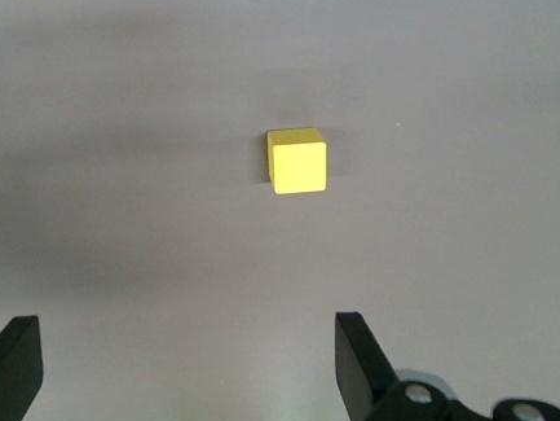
Quick one: lateral offset from the jaws to the yellow block in cm?

8.5 cm right

how far do I still have to push forward to be even with the yellow block
Measure in cm.

~30.9 cm

up or down in the picture so the gripper points at the yellow block

up

